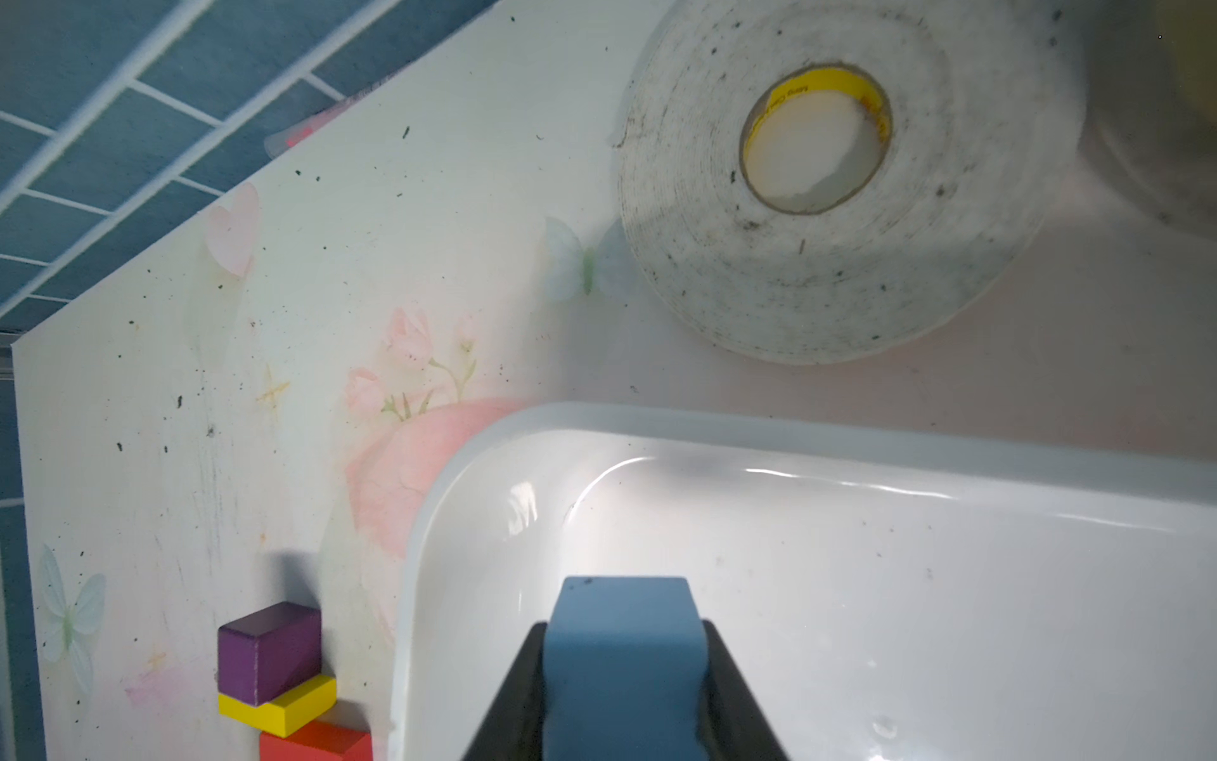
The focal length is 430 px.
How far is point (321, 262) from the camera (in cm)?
22.7
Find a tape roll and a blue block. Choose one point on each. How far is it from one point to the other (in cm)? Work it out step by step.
Tape roll: at (800, 289), depth: about 13.1 cm
Blue block: at (627, 656), depth: about 7.5 cm
Offset in the image plane: about 9.1 cm
Depth offset = 13.1 - 7.5 = 5.6 cm
Total distance = sqrt(offset in the image plane^2 + depth offset^2) = sqrt(9.1^2 + 5.6^2) = 10.7 cm
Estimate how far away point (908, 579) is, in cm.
12.2
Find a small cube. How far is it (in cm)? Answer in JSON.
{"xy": [272, 640], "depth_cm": 19.7}
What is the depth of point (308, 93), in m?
0.225
